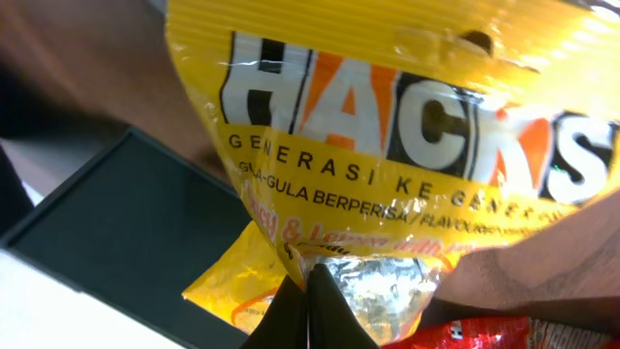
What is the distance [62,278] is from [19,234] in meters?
0.028

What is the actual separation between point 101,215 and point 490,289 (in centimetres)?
19.4

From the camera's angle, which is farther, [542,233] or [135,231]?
[135,231]

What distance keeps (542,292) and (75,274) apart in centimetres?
20.7

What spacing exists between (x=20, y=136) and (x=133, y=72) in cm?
18.5

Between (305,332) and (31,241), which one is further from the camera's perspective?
(31,241)

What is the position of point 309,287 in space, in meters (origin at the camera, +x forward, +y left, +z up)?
(0.078, -0.001, -0.029)

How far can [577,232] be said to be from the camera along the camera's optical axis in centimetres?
10.2

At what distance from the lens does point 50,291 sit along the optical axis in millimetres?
482

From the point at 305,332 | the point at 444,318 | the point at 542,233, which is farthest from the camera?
the point at 444,318

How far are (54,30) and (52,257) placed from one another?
98 millimetres

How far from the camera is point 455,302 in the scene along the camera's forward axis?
174mm

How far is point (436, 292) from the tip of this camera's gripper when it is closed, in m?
0.110

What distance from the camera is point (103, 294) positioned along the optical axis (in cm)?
14.2

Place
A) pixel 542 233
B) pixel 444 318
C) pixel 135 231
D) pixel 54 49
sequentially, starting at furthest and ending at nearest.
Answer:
1. pixel 444 318
2. pixel 135 231
3. pixel 54 49
4. pixel 542 233

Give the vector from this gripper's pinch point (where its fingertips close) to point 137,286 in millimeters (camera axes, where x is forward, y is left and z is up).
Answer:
(53, 81, -19)

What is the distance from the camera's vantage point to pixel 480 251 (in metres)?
0.130

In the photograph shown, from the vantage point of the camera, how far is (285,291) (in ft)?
0.251

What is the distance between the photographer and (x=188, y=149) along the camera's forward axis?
0.524 ft

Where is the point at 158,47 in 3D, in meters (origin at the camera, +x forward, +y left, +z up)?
(0.110, 0.053, 0.044)

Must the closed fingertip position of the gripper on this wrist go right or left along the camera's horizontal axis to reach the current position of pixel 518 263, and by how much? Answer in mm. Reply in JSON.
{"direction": "right", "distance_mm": 86}

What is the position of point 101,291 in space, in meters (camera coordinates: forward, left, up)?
(0.142, 0.094, -0.054)

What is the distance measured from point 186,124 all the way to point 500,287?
6.39 inches

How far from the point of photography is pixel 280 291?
0.077 metres

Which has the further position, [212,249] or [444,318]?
[444,318]

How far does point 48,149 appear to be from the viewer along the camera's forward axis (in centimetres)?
23.6

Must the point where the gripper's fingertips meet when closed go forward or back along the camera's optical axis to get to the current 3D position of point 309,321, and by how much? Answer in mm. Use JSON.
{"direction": "back", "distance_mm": 29}
